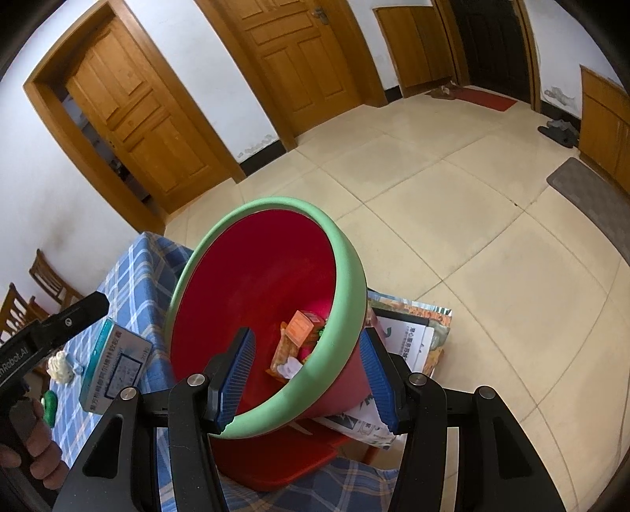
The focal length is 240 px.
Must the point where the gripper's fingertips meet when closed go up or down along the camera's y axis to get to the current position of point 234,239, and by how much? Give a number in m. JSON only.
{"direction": "up", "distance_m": 0.075}

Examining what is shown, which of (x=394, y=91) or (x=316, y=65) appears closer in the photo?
(x=316, y=65)

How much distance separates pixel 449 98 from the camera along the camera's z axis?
1.361 m

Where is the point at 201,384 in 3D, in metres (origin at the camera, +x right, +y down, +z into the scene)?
(-0.037, 0.039, 0.071)

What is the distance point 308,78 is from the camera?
4.914 ft

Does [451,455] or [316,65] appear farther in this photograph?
[316,65]

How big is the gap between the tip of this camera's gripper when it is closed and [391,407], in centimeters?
6.8

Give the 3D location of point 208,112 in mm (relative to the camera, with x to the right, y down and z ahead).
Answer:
(-669, -1031, 1259)

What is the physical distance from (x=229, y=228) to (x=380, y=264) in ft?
1.993

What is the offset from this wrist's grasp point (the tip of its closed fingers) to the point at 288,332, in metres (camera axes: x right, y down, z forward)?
(-0.038, 0.071, 0.279)

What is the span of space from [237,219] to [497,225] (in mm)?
854

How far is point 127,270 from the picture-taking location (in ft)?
1.068

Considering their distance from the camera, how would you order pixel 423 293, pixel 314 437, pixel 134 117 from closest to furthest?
pixel 314 437
pixel 423 293
pixel 134 117

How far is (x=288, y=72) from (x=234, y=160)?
2.744 feet

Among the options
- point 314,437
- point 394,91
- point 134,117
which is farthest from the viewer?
point 394,91

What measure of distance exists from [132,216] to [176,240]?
0.443 meters

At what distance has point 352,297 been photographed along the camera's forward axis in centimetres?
16.3

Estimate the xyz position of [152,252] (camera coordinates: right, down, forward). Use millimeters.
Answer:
(-265, -29, 348)

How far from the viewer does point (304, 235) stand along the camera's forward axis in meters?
0.277

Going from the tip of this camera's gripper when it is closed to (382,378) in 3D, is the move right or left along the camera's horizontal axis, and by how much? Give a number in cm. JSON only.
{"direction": "right", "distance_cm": 2.5}

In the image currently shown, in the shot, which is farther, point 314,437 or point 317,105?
point 317,105

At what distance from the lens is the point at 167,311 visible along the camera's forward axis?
0.265 meters

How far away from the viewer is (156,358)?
0.566 feet

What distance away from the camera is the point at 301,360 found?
404 mm

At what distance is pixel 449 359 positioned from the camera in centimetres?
53.0

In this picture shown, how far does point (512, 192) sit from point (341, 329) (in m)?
1.049

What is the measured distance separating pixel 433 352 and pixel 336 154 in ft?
4.338
